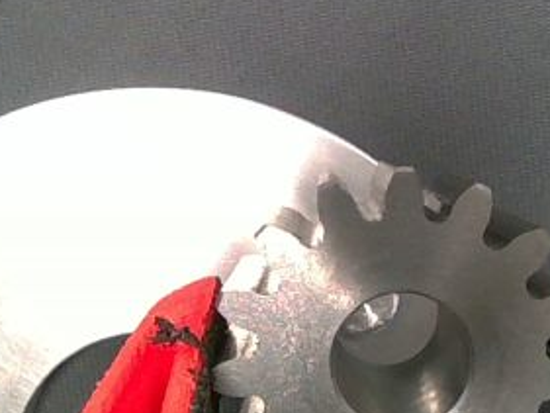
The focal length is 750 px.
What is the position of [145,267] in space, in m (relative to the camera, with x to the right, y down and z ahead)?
(-0.022, 0.010, 0.136)

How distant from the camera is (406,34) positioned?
134mm

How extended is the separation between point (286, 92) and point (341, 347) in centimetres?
5.9

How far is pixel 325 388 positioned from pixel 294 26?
7.3 centimetres

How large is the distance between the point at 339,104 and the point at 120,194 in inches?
1.66

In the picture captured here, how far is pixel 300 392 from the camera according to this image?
0.084 m

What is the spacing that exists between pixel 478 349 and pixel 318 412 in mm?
18

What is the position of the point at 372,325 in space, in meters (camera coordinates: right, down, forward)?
(0.013, 0.016, 0.104)

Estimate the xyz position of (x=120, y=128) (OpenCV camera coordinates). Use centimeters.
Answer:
(-2.7, -1.4, 13.2)

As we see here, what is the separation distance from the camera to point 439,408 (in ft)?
0.281

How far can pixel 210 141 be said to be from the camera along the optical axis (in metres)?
0.132

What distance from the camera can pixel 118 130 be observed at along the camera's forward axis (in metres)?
0.132

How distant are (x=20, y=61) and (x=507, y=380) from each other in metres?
0.102

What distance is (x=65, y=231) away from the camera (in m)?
0.136

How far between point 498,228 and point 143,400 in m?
0.045

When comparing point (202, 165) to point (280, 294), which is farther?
point (202, 165)

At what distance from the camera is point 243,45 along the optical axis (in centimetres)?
13.6

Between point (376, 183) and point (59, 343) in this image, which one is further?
point (59, 343)

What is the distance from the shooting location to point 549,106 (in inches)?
5.32

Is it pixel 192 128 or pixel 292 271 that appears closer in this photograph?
pixel 292 271

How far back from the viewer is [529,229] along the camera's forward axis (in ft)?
0.279
